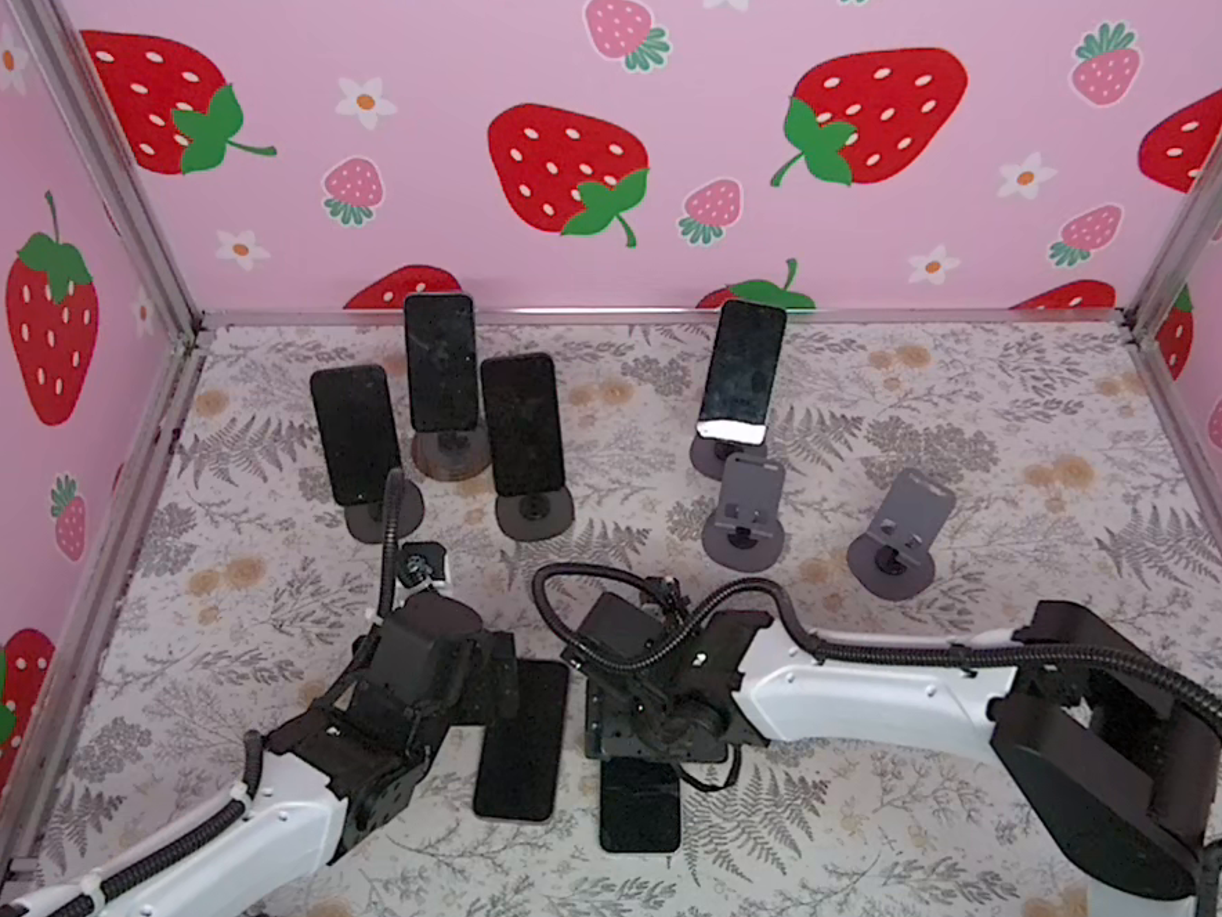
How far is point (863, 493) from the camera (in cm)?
108.0
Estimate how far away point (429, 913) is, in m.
0.814
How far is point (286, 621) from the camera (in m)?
0.976
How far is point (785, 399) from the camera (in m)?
1.159
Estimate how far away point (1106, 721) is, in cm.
53.0
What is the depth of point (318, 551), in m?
1.028
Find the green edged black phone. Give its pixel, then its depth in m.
(738, 397), 1.034 m
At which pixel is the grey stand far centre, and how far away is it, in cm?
(708, 451), 110.6 cm
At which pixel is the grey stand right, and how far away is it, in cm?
(917, 508), 95.1 cm
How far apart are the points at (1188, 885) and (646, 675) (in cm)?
33.4
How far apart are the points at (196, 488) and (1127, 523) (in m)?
0.981
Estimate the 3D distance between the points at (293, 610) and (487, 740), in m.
0.240
